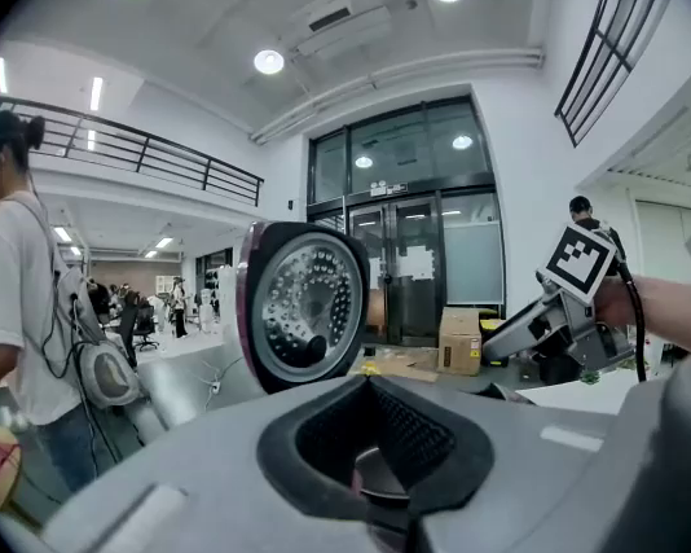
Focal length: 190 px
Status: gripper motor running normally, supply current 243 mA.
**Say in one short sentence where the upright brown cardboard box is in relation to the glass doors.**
The cardboard box is on the floor in front of the glass doors, towards their right side.

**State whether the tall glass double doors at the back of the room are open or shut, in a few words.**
They are shut.

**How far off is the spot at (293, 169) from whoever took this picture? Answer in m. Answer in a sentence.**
It's roughly 3.88 metres from the lens.

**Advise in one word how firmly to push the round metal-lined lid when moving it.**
Gently

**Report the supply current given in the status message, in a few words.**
243 mA

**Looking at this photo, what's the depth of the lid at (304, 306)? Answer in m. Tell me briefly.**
Looks like 0.28 metres.

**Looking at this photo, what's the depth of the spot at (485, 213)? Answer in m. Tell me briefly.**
Somewhere near 2.47 metres.

